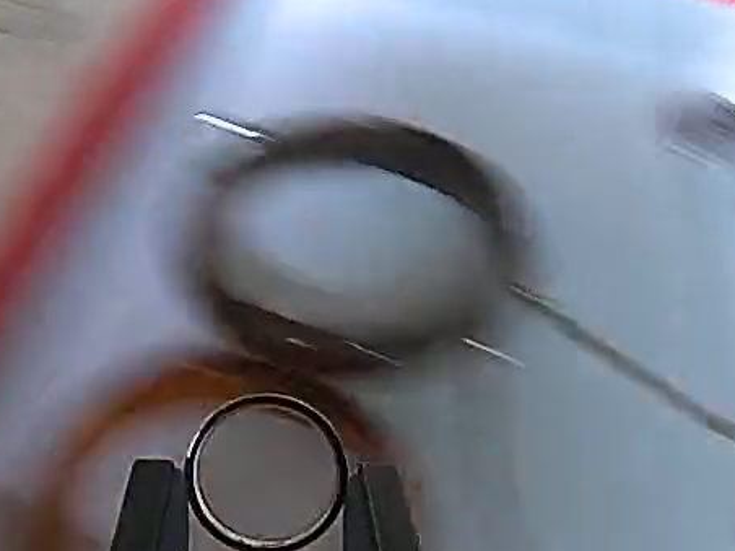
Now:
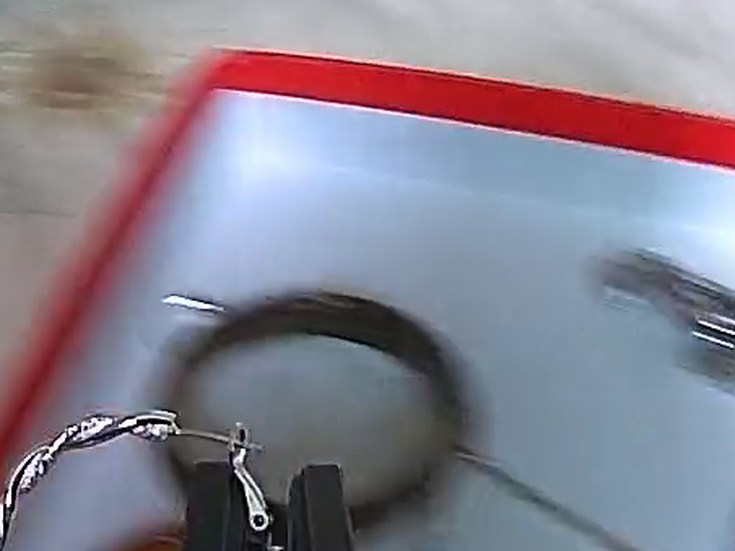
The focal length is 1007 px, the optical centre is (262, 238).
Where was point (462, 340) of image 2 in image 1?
[519, 174]
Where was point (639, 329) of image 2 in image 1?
[712, 178]
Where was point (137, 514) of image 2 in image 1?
[160, 337]
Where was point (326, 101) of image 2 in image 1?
out of view
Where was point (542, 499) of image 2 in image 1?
[608, 351]
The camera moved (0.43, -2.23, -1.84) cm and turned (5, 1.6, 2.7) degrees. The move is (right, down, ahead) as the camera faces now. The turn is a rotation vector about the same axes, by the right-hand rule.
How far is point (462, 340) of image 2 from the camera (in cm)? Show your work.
Match in image 1: (519, 174)
Lens distortion: small
Without the rotation = (519, 174) rotated by (-5, -1.6, -2.7) degrees = (488, 251)
Shift in y = 251 − 340 = -89 px
Pixels from centre = 251 − 238 = 13 px
Depth = (focal length × move down − pixels from centre × move ahead) ÷ shift = (1007 × (-2.23) − 13 × (-1.84)) ÷ (-89) = (-2245.61 − (-23.92)) ÷ (-89) = -2221.69 ÷ (-89) = 25.0 cm
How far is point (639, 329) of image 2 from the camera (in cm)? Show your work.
Match in image 1: (712, 178)
Lens distortion: too large to triangulate
Depth by eye ≈ 24.8 cm
